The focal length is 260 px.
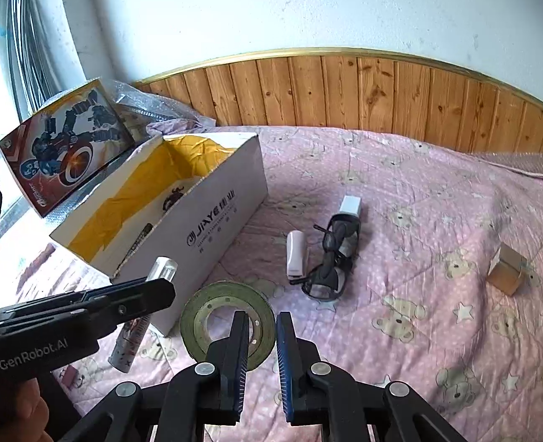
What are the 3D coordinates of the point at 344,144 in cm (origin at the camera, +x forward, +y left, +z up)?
(59.2, -17.5, 18.7)

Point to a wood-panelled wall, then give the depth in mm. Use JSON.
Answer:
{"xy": [387, 90], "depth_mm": 540}

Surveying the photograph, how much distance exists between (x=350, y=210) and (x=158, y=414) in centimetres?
36.6

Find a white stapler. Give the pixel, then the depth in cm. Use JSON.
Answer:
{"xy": [297, 255], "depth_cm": 30.8}

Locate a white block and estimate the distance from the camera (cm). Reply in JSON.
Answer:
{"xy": [351, 207], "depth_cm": 38.4}

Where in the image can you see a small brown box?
[508, 272]

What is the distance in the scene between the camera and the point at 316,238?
1.217ft

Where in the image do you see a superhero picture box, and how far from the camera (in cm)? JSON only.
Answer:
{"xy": [67, 144], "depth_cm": 63.4}

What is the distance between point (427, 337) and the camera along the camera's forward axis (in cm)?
23.0

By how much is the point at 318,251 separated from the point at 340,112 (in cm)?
45.9

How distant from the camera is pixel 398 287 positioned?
0.287 metres

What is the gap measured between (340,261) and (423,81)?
0.512 metres

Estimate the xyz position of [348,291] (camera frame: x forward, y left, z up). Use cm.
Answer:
(29.7, -9.5, -8.4)

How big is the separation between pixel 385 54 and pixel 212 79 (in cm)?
51.0

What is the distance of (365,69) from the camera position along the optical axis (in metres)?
0.530

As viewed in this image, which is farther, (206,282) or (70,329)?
(206,282)

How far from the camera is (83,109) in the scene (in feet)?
2.188

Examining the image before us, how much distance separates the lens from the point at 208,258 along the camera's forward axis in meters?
0.337

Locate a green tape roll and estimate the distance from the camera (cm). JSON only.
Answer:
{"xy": [215, 329], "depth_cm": 28.0}

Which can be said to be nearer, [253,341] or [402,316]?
[253,341]

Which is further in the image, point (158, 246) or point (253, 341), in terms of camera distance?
point (158, 246)

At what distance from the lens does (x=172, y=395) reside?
2.29 inches

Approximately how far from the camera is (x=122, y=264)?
0.681 ft
